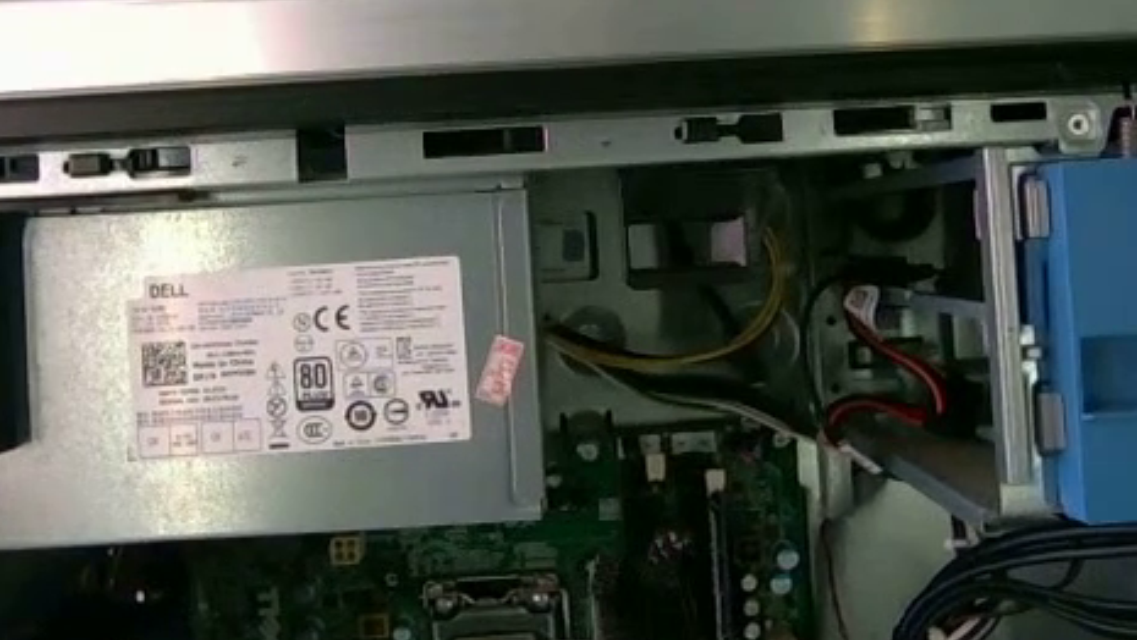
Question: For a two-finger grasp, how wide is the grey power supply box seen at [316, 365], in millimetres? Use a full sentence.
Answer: The breadth of the grey power supply box seen at [316, 365] is about 75mm.

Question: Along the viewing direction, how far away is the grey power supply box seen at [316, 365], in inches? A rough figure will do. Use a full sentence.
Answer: The grey power supply box seen at [316, 365] lies at roughly 9in from the camera.

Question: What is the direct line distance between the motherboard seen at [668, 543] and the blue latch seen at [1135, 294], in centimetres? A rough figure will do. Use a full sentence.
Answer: The blue latch seen at [1135, 294] lies at a distance from the motherboard seen at [668, 543] of about 20cm.

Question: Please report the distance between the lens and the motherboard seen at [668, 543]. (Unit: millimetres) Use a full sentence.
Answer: The distance from the camera to the motherboard seen at [668, 543] is 357mm.

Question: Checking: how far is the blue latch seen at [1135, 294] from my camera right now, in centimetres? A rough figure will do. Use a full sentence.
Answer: The blue latch seen at [1135, 294] is at a depth of 21cm.

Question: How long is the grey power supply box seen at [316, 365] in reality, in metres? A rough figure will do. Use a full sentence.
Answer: In real life, the grey power supply box seen at [316, 365] is about 0.12m long.

